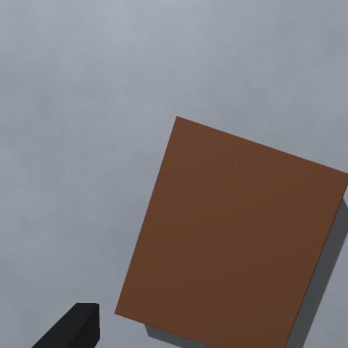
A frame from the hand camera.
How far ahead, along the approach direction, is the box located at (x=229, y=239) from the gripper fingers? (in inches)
The box located at (x=229, y=239) is 2.4 in ahead.

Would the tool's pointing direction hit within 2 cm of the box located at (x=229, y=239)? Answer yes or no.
yes

